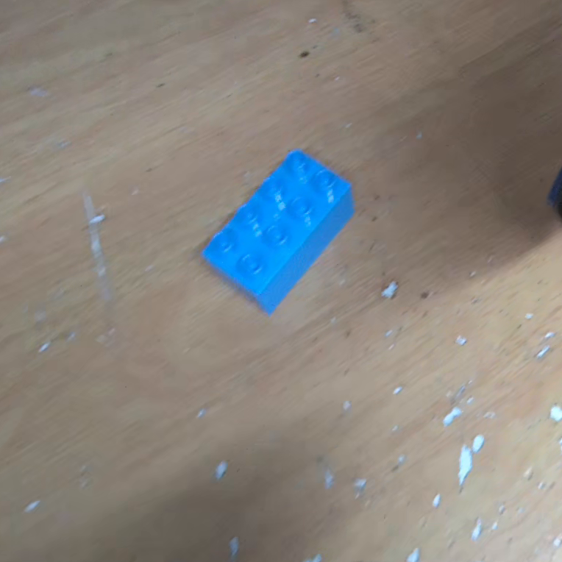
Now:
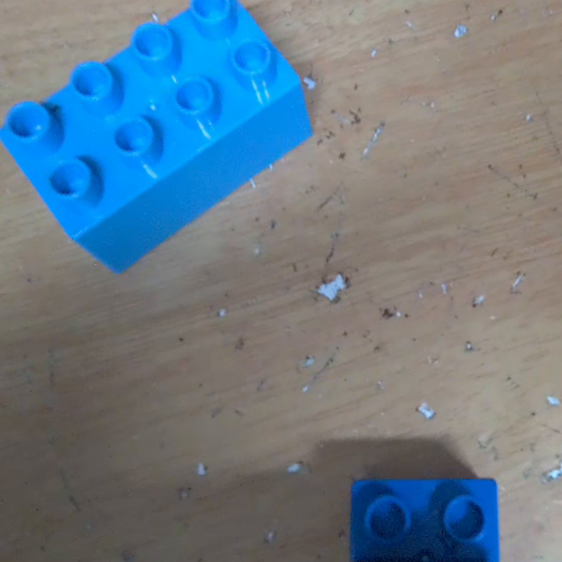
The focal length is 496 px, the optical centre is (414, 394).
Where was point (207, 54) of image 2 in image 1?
[299, 185]
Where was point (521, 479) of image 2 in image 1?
[523, 361]
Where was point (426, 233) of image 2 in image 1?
[432, 246]
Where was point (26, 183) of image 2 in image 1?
[207, 279]
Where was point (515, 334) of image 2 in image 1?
[497, 286]
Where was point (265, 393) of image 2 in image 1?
[370, 355]
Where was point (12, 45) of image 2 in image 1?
[173, 209]
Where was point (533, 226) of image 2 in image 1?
[490, 226]
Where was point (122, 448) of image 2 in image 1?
[300, 406]
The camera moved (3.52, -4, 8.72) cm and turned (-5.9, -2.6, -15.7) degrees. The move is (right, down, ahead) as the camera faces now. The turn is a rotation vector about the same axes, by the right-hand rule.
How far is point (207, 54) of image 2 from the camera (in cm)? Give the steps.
In image 1: (299, 185)
Lens distortion: small, but non-square pixels can throw off triangulation
Depth by eye ≈ 11.4 cm
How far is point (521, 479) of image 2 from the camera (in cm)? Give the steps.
In image 1: (523, 361)
Lens distortion: small, but non-square pixels can throw off triangulation
Depth by eye ≈ 12.3 cm
